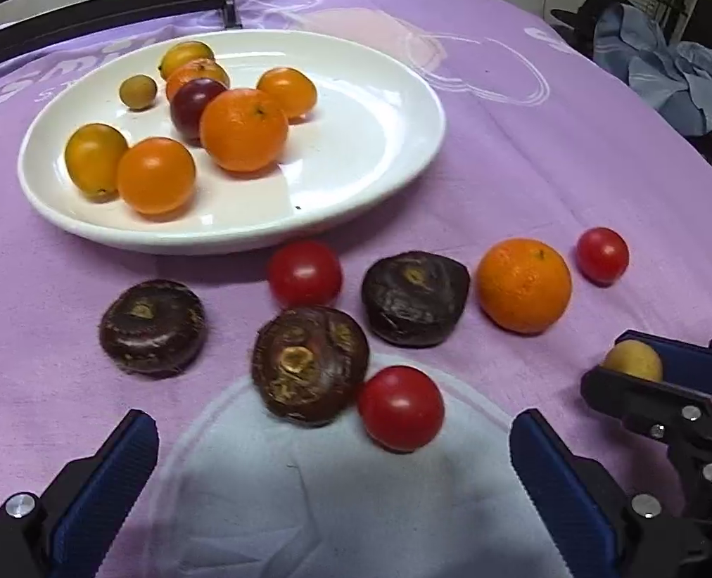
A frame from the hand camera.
Input: the camera and the spot at pixel <339, 133> more than 490 mm apart?
Options: No | Yes
Output: No
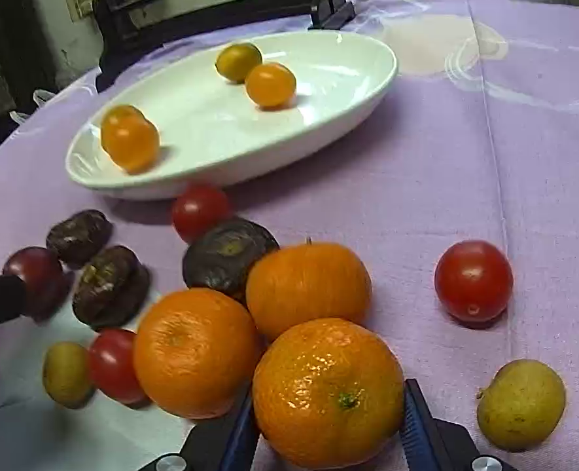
Input: the camera and the spot at pixel <326, 223> more than 90 mm apart?
Options: No | Yes
Output: Yes
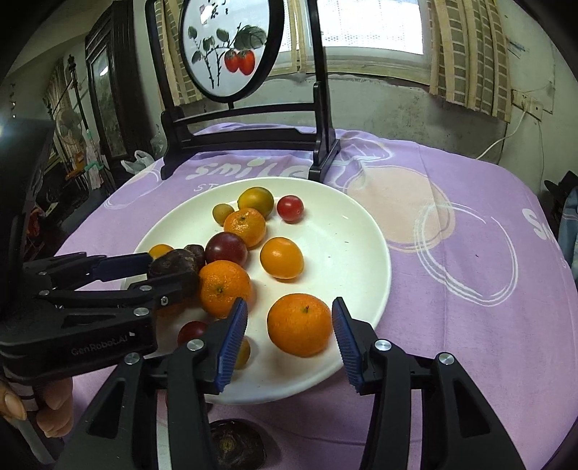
Input: the camera and the spot at pixel <345, 132> more than 900 mm apart?
Options: No | Yes
Output: No
